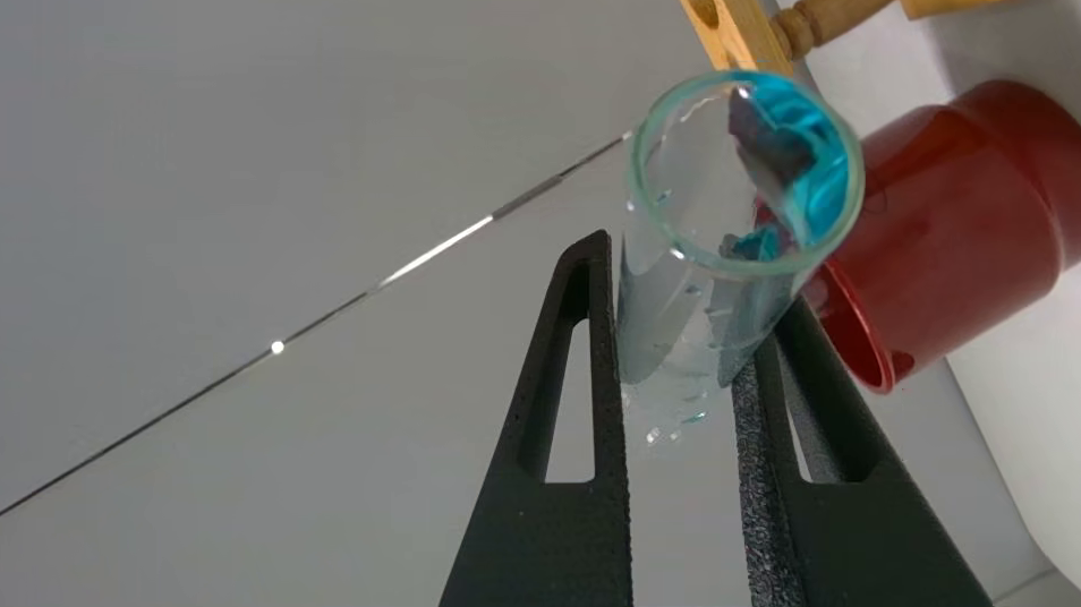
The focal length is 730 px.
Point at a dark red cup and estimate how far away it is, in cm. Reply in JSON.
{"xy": [987, 213], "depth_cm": 22.2}
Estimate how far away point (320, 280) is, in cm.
42.2
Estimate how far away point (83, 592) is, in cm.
45.4
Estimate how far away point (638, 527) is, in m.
0.481
